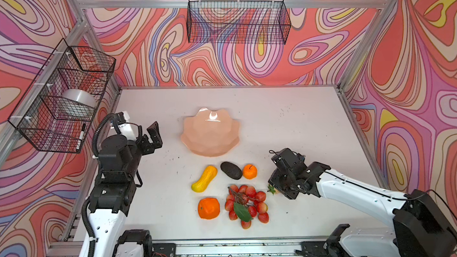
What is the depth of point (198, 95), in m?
1.256
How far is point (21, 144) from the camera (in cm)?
67.5
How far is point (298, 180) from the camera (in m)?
0.641
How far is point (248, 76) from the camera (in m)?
1.240
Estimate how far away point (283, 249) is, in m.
0.764
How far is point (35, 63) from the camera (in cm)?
72.3
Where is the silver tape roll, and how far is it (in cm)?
(81, 95), 76.1 cm
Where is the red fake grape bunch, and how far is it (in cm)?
(244, 203), 82.2 cm
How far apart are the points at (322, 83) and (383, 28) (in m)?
0.384
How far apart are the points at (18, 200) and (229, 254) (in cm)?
63.7
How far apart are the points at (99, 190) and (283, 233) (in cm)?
61.3
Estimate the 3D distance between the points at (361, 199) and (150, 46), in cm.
99.2
